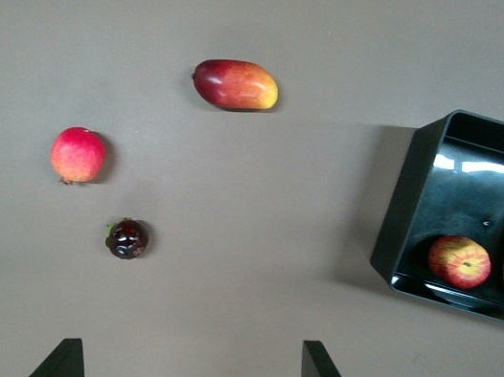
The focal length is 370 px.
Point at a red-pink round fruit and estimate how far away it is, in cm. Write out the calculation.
Position in the image: (80, 150)
Opposite edges: (53, 167), (102, 142)
Apparent size = sqrt((102 - 53)^2 + (167 - 142)^2) = 55 px
True size ≈ 7.6 cm
Depth = focal length * true size / apparent size = 370 * 7.6 / 55 = 51.1 cm
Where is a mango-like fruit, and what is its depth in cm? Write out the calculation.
Position in the image: (228, 83)
Opposite edges: (193, 82), (277, 86)
Apparent size = sqrt((277 - 193)^2 + (86 - 82)^2) = 84 px
True size ≈ 11.6 cm
Depth = focal length * true size / apparent size = 370 * 11.6 / 84 = 51.1 cm
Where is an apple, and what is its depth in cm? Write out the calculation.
Position in the image: (458, 258)
Opposite edges: (448, 283), (470, 239)
Apparent size = sqrt((470 - 448)^2 + (283 - 239)^2) = 49 px
True size ≈ 6.9 cm
Depth = focal length * true size / apparent size = 370 * 6.9 / 49 = 52.1 cm
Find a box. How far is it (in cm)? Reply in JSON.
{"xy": [458, 179], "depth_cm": 56.0}
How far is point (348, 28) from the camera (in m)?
0.538
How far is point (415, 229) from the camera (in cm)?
57.3
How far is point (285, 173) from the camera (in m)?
0.570
